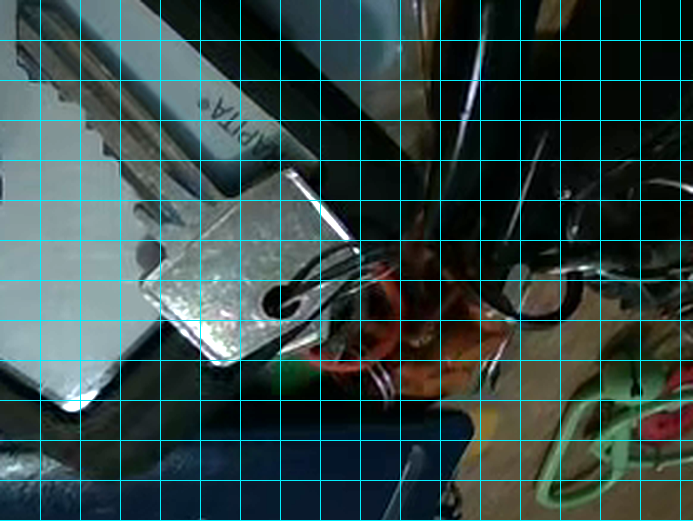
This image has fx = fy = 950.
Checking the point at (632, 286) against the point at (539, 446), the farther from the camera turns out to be the point at (539, 446).
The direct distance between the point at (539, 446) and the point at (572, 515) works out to 4.3 centimeters.
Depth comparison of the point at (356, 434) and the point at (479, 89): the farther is the point at (356, 434).
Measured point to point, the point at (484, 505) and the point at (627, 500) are 5.2 centimeters apart.
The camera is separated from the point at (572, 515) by 28.5 centimeters.
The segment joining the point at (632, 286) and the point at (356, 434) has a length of 6.0 centimeters.
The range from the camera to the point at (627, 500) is 29.1 centimeters.
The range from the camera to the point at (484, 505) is 26.4 centimeters.
